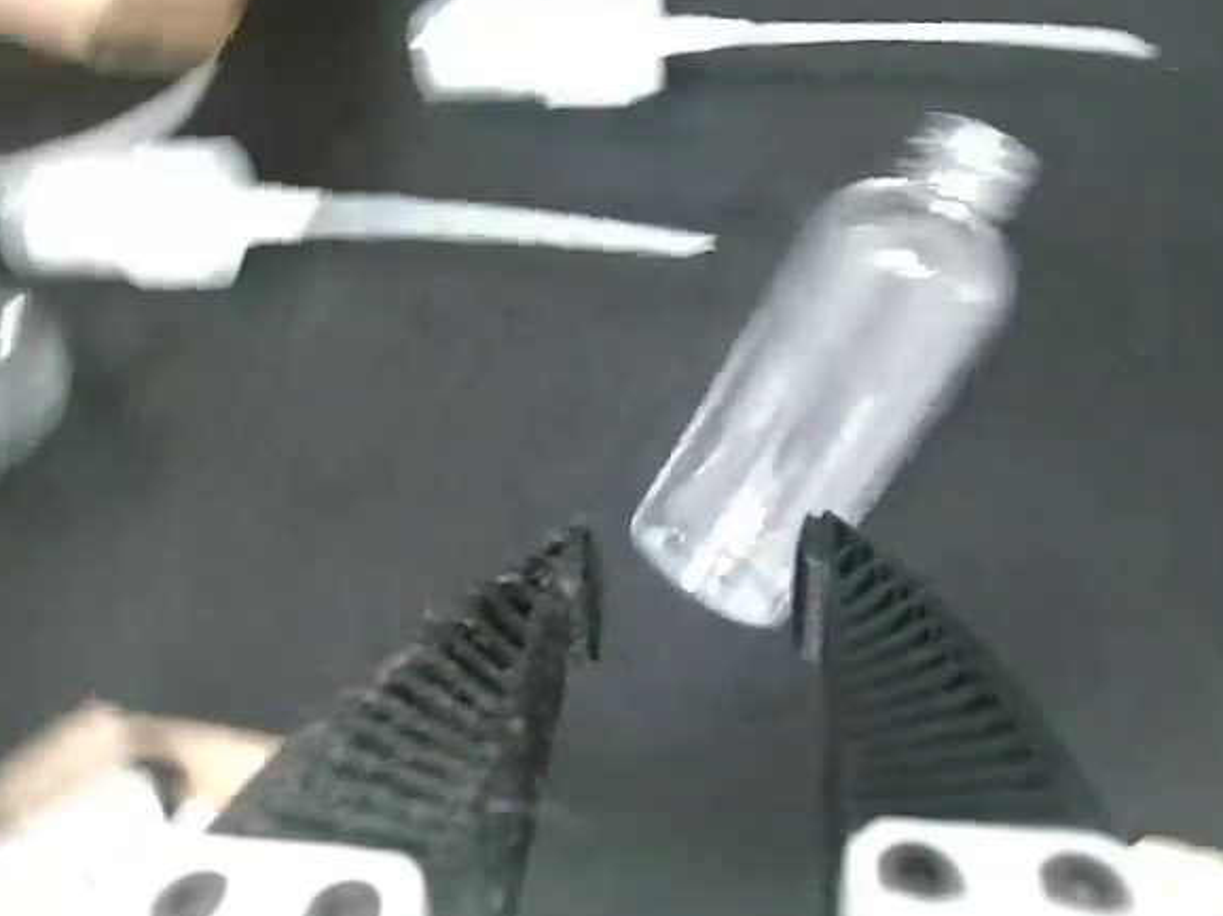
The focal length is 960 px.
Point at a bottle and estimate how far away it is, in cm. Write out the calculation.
Pixel: (885, 303)
Opposite edges: (763, 305), (929, 421)
Size in pixels = √((929 − 763)² + (421 − 305)²) = 203 px
Physical size ≈ 4.2 cm
Distance = focal length × physical size ÷ size in pixels = 960 × 4.2 ÷ 203 = 19.9 cm
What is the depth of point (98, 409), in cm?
21.9
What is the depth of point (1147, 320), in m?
0.230
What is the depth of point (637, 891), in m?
0.271
